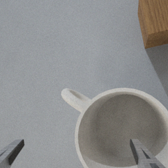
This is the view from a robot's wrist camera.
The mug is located eleven centimetres from the end effector's fingertips.
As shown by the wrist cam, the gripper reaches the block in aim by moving up.
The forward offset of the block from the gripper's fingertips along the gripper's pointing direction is eight centimetres.
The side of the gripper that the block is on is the right.
